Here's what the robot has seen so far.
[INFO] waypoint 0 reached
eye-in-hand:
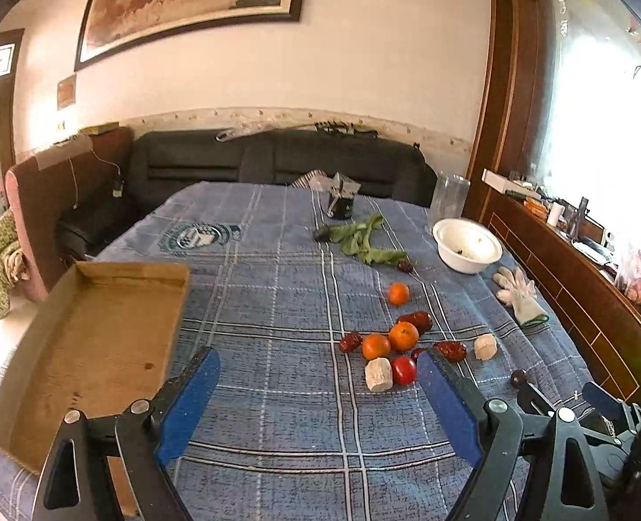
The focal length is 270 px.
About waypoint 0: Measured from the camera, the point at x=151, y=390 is 20.1 cm away.
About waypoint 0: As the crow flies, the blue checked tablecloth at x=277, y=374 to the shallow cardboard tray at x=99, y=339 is 22.1 cm.
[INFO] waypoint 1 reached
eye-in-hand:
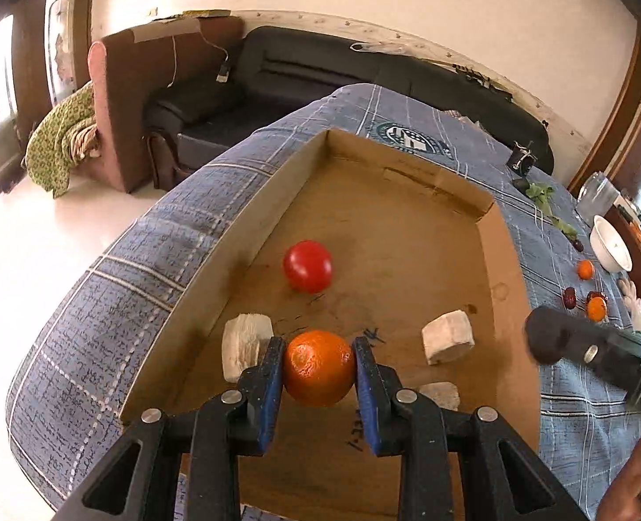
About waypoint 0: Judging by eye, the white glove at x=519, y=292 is 39.2 cm from the camera.
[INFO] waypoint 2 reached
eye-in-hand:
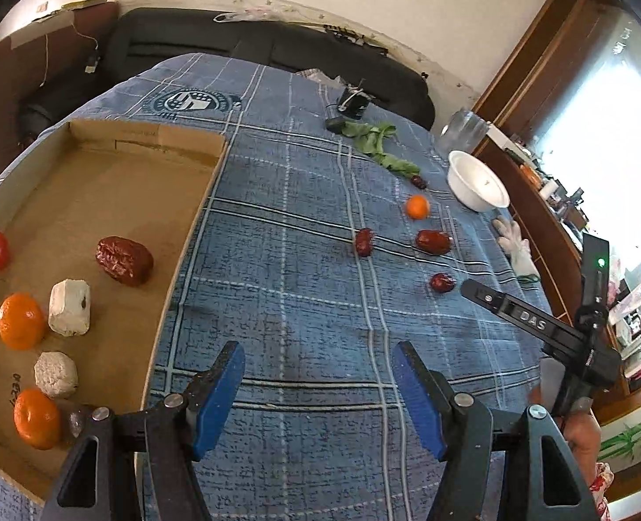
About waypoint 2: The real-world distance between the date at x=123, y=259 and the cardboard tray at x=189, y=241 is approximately 4.5 cm.
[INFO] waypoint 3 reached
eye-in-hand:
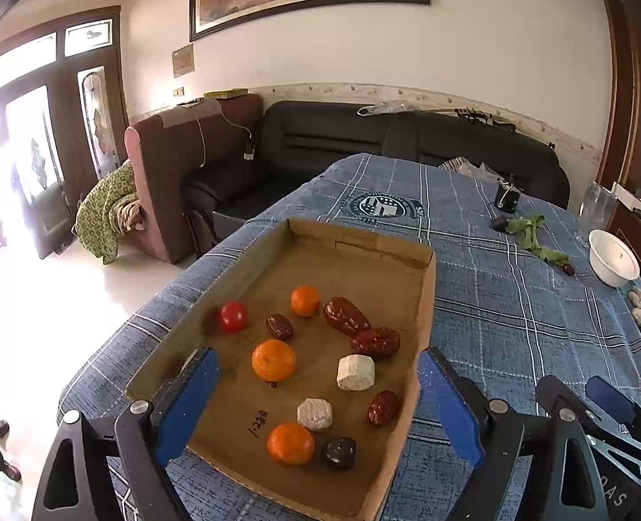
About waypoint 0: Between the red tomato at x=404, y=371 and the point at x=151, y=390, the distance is 25.2 cm.
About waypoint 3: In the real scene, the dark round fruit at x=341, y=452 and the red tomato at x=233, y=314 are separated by 15.5 cm, point to point.
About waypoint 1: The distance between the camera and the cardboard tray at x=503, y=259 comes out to 20.5 cm.
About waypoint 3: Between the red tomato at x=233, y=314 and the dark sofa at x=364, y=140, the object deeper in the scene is the dark sofa.
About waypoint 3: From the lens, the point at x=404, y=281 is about 31.4 cm away.
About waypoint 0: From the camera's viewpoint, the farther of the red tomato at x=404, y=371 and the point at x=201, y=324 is the point at x=201, y=324.
